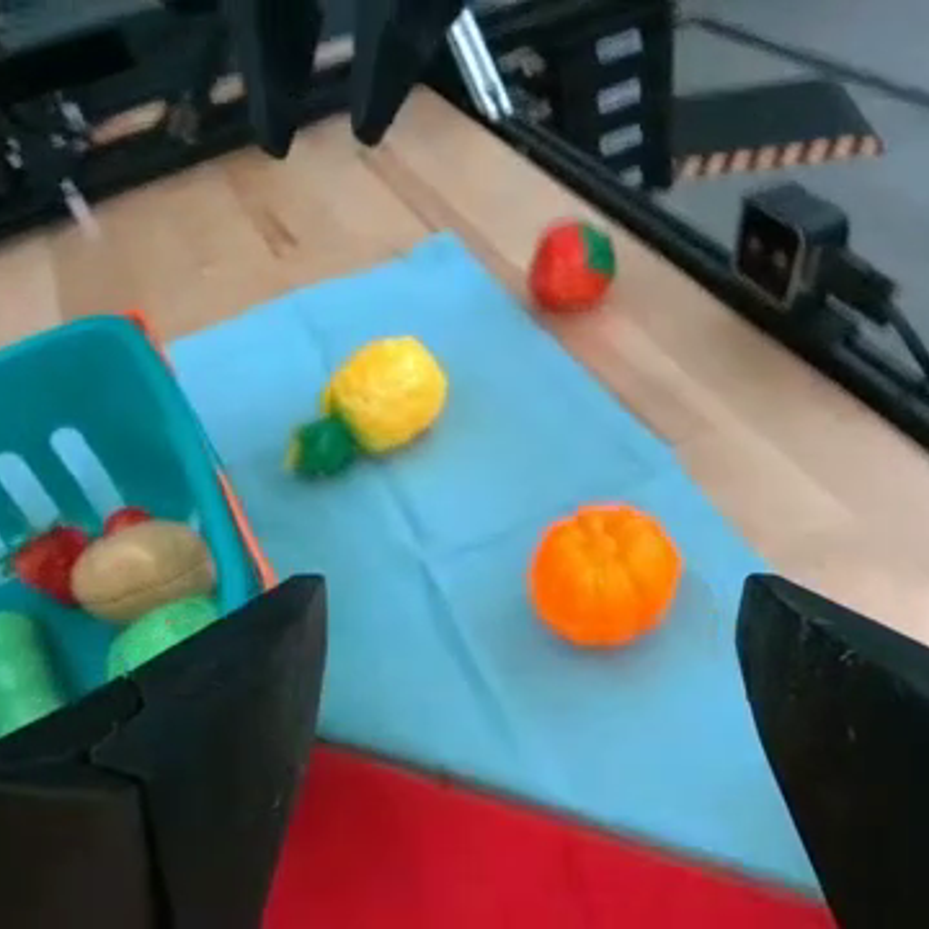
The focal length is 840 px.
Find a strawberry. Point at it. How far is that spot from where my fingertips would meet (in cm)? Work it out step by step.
Where the fingertips would meet: at (539, 621), depth ~ 11.0 cm
Strawberry: at (45, 558), depth ~ 34.6 cm
Forward = object depth - fingertip depth = 34.6 - 11.0 = 23.6 cm
Right of the fingertips ~ -18.4 cm
Down from the fingertips ~ 1.6 cm
Straight-line distance = sqrt(forward**2 + right**2 + down**2) = sqrt(23.6**2 + (-18.4)**2 + 1.6**2) = 30.0 cm
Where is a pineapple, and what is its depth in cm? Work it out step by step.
Pixel: (388, 385)
Edge pixels: (290, 466), (432, 359)
Span in pixels = sqrt((432 - 290)**2 + (466 - 359)**2) = 178 px
Physical span ~ 8.1 cm
Depth = focal length * physical span / span in pixels = 840 * 8.1 / 178 = 38.2 cm
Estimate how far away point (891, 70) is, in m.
2.501
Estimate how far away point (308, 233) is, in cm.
56.9
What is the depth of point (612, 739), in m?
0.274
